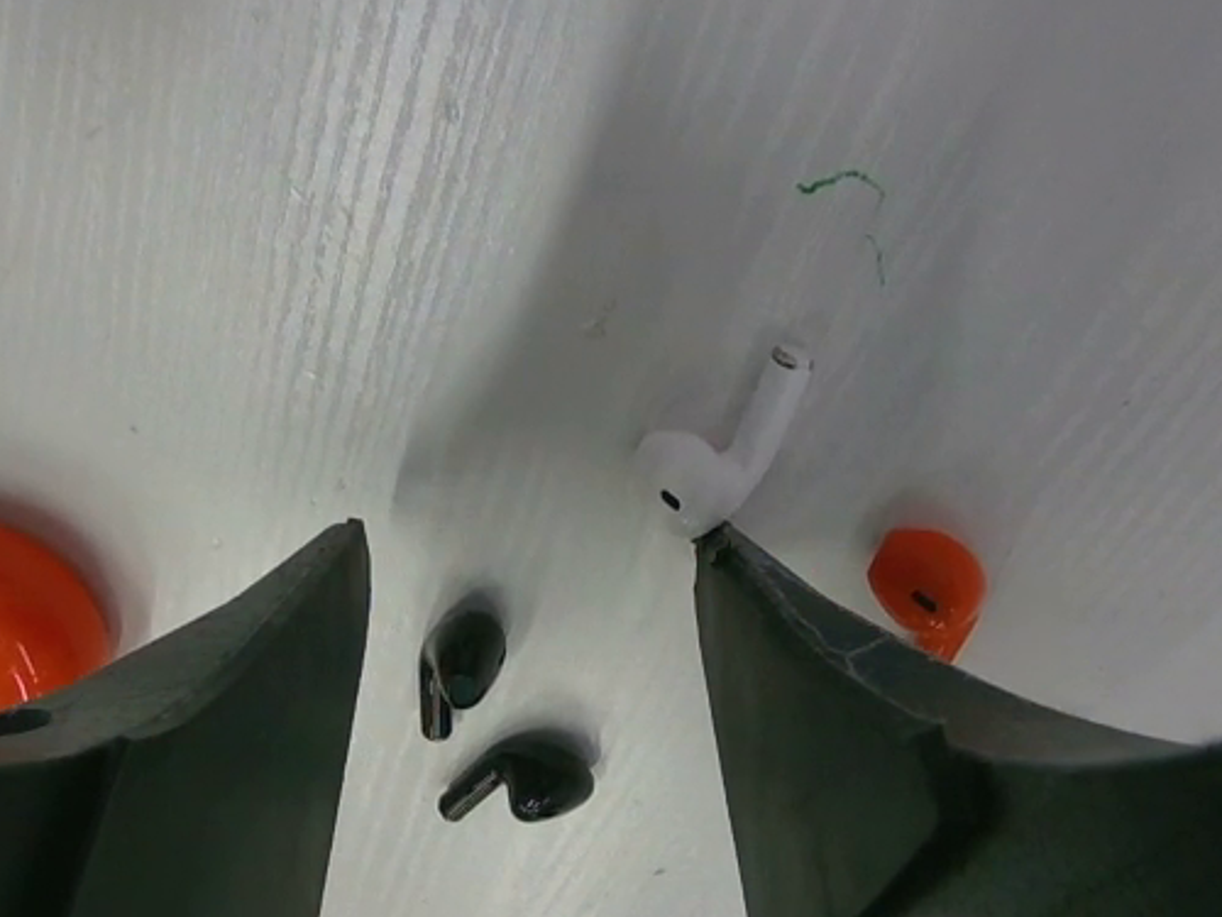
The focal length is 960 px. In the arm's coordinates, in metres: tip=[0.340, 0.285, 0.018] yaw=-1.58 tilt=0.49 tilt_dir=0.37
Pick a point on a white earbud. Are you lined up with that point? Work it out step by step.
White earbud: pixel (702, 485)
Going straight down, the gripper lands at: (540, 516)
Offset right in the image: about 0.026 m
Offset up in the image: about 0.009 m
Image right, in the arm's axes = (cos(yaw), sin(yaw)) = (cos(-1.58), sin(-1.58)) = (-0.009, -1.000)
Image up, in the arm's axes = (-sin(yaw), cos(yaw)) = (1.000, -0.009)
Move = offset right * image right + offset up * image up = 0.026 * (-0.009, -1.000) + 0.009 * (1.000, -0.009) = (0.009, -0.026) m
New position = tip + move = (0.340, 0.285) + (0.009, -0.026) = (0.349, 0.259) m
Distance to move = sqrt(0.009^2 + (-0.026)^2) = 0.028 m
Lined up (within 0.02 m)? 0.028 >= 0.02, so no
